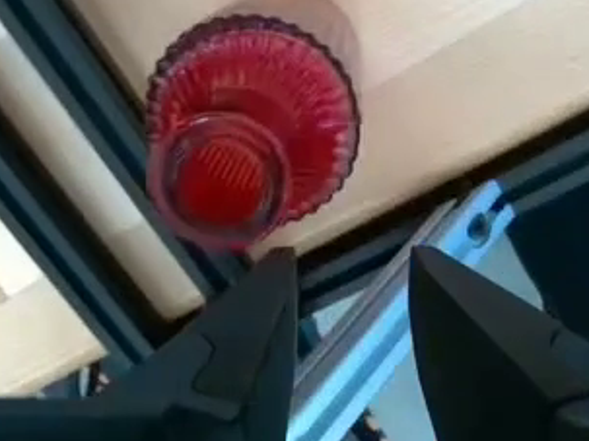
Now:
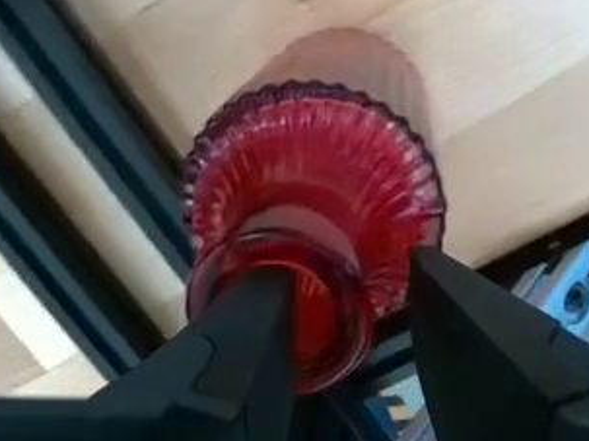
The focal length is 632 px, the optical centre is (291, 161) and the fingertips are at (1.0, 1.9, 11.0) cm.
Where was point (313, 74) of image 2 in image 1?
[256, 11]
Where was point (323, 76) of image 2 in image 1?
[264, 13]
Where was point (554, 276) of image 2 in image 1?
[460, 209]
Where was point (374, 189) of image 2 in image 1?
[305, 106]
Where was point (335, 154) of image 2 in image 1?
[273, 74]
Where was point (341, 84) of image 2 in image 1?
[278, 19]
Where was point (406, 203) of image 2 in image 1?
[331, 121]
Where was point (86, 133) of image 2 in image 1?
[57, 74]
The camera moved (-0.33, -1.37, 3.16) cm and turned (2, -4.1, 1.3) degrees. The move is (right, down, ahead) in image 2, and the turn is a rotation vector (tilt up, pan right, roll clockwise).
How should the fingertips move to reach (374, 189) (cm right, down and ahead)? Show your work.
Match in image 1: (305, 106)
Lens distortion: small
Corrected for the turn = (305, 106) rotated by (-2, 4.1, -1.3) degrees = (349, 127)
Shift in y = 127 - 189 = -62 px
Pixels from centre = 127 - 161 = -34 px
Depth = (focal length × move down - pixels from centre × move ahead) / shift = (632 × (-1.37) - (-34) × 3.16) / (-62) = (-865.84 - (-107.44)) / (-62) = -758.4 / (-62) = 12.2 cm
Right of the camera = (x - centre x) × depth / focal length = (374 - 291) × 12.2 / 632 = 1.6 cm
Down from the camera = (y - centre y) × depth / focal length = (189 - 161) × 12.2 / 632 = 0.5 cm
Offset = (right, down, depth) - fingertips = (1.6, 0.5, 12.2) - (1.0, 1.9, 11.0) = (0.6, -1.4, 1.2) cm
Between the fingers? no
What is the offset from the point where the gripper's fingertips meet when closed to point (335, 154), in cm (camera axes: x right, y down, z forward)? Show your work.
Match in image 1: (273, 74)
Lens distortion: small
Corrected for the turn = (273, 74) rotated by (-2, 4.1, -1.3) degrees = (317, 96)
Shift in y = 96 - 154 = -58 px
Pixels from centre = 96 - 161 = -65 px
Depth = (focal length × move down - pixels from centre × move ahead) / shift = (632 × (-1.37) - (-65) × 3.16) / (-58) = (-865.84 - (-205.4)) / (-58) = -660.44 / (-58) = 11.4 cm
Right of the camera = (x - centre x) × depth / focal length = (335 - 291) × 11.4 / 632 = 0.8 cm
Down from the camera = (y - centre y) × depth / focal length = (154 - 161) × 11.4 / 632 = -0.1 cm
Offset = (right, down, depth) - fingertips = (0.8, -0.1, 11.4) - (1.0, 1.9, 11.0) = (-0.2, -2.0, 0.4) cm
Between the fingers? maybe
